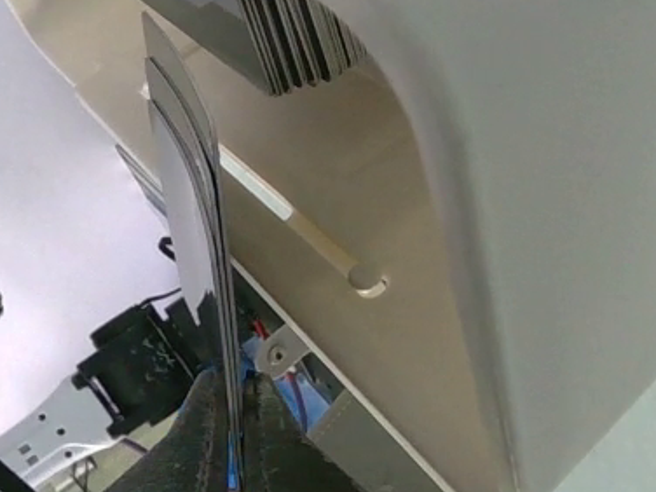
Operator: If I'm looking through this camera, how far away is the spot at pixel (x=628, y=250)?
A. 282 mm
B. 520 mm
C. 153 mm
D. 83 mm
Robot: D. 83 mm
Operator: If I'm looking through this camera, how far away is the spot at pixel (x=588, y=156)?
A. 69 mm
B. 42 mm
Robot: A. 69 mm
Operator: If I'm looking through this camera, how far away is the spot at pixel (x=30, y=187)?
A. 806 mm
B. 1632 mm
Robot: A. 806 mm
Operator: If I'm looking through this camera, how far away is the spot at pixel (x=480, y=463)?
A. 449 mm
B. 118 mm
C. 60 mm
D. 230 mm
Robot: B. 118 mm
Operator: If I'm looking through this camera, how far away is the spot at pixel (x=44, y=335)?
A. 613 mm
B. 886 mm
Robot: B. 886 mm
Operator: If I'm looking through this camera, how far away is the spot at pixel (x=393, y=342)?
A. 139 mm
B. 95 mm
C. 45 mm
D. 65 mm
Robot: A. 139 mm
